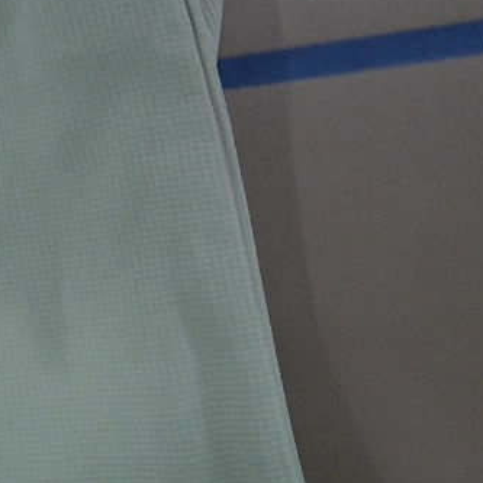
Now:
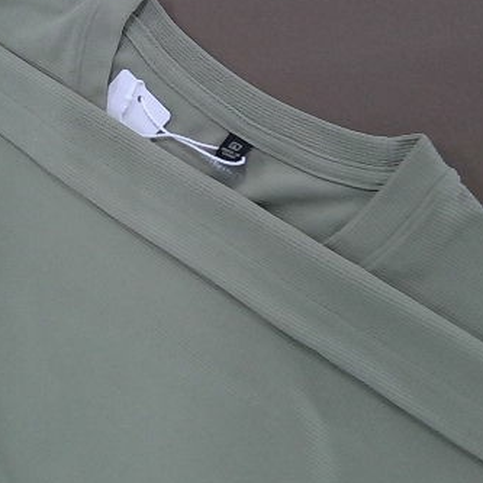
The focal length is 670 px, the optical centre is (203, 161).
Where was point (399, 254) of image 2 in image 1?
out of view
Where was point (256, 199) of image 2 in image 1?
out of view
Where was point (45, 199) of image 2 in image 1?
out of view
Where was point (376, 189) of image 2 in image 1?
out of view
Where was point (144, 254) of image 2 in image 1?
out of view
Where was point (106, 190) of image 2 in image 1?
out of view
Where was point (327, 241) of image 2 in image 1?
out of view
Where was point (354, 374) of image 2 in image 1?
out of view
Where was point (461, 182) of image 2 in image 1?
out of view
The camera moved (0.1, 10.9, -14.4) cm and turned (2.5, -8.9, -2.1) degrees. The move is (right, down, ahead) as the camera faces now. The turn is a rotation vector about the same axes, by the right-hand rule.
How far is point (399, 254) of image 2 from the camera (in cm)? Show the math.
In image 1: out of view, so can't triangulate
Depth by eye: about 32.2 cm
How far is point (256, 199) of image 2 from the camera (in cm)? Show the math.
In image 1: out of view, so can't triangulate
Depth by eye: about 34.2 cm
